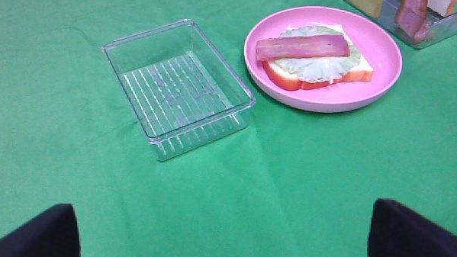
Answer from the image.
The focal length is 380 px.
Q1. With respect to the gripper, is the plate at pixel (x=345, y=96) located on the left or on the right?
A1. I'm going with right.

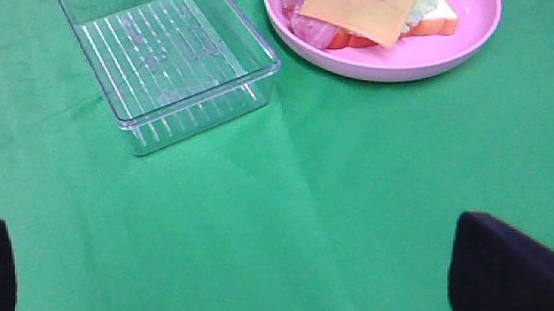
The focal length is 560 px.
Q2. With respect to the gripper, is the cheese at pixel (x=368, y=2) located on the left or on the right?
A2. I'm going with right.

